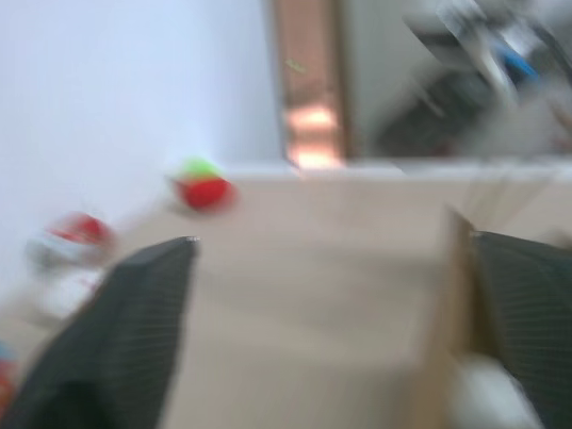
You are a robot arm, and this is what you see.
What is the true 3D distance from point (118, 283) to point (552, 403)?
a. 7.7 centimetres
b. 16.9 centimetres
a.
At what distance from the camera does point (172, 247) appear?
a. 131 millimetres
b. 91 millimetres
b.
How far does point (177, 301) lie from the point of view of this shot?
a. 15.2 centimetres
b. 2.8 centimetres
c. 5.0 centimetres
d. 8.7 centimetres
d.
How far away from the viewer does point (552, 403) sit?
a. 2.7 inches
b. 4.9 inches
a.
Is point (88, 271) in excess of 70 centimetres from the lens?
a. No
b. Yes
a.
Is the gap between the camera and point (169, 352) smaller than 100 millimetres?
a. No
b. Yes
b.
